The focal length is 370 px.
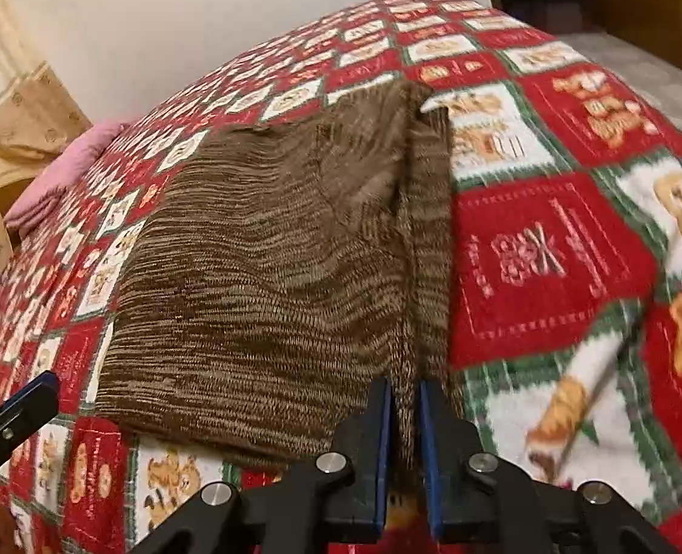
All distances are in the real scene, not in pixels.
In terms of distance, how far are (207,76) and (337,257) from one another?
1311mm

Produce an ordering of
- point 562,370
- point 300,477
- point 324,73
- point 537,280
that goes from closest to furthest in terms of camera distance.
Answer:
point 300,477 → point 562,370 → point 537,280 → point 324,73

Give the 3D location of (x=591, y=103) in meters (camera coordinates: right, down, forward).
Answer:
(0.161, -0.120, 0.188)

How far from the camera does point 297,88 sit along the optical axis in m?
0.447

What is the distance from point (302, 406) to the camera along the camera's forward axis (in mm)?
131

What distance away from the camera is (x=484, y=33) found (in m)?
0.358

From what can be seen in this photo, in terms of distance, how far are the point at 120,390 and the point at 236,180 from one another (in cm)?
14.4

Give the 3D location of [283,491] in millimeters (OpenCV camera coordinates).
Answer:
(-13, 43, 67)

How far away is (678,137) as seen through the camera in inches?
5.60

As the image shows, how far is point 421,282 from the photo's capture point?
14.0cm

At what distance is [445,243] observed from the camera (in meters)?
0.150

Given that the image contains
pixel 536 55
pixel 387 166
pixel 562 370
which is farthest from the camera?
pixel 536 55

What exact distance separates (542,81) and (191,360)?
0.995ft

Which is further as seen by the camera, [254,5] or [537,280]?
[254,5]

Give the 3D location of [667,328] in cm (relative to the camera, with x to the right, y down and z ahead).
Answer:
(11.0, 1.7, 9.0)

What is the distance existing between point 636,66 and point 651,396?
2019 millimetres

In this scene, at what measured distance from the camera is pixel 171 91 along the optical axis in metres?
1.847

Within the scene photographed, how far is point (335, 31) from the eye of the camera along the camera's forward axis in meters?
0.652

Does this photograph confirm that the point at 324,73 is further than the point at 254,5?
No

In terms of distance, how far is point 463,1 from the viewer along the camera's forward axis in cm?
53.7

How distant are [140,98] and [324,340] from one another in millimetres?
2352

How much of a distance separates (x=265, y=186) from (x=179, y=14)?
2.121m

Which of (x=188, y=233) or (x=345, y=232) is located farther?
(x=188, y=233)
